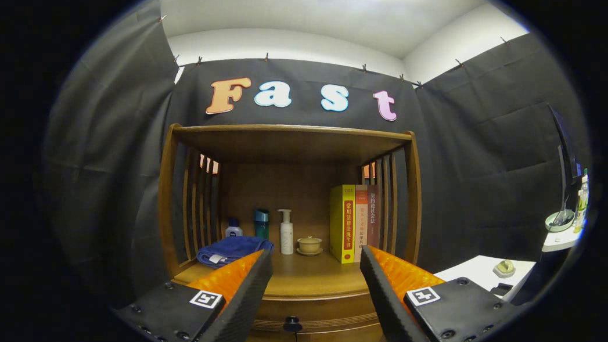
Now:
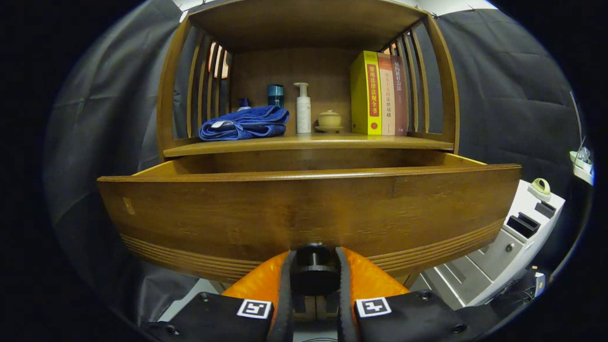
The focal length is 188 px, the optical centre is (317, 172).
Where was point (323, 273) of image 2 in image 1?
on the gripper
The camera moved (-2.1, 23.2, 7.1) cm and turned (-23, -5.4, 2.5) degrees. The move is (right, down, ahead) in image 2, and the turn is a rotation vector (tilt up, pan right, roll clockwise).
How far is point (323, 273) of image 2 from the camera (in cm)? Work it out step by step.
In image 1: it moves with the camera, so can't triangulate
Depth by eye ~ 9.7 cm
